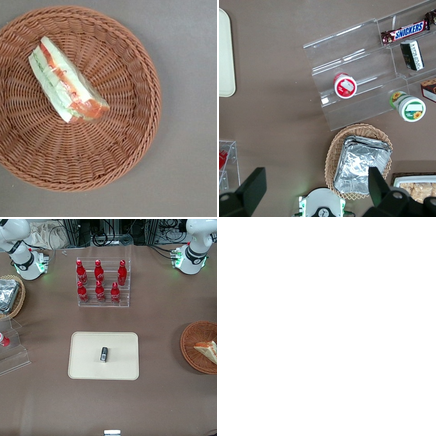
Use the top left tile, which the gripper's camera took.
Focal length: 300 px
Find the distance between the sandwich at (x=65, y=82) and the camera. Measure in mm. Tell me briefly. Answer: Looking through the camera, the sandwich at (x=65, y=82) is about 409 millimetres away.
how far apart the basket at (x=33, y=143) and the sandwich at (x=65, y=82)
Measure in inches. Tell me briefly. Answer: Between the basket at (x=33, y=143) and the sandwich at (x=65, y=82), the distance is 6.7 inches.
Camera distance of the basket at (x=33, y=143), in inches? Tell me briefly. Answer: Relative to the camera, the basket at (x=33, y=143) sits at a depth of 20.8 inches.
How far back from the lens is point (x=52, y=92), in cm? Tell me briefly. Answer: The camera sees point (x=52, y=92) at a depth of 41.7 centimetres.
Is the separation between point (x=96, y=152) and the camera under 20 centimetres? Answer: No.
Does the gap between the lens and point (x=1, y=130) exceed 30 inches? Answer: No.
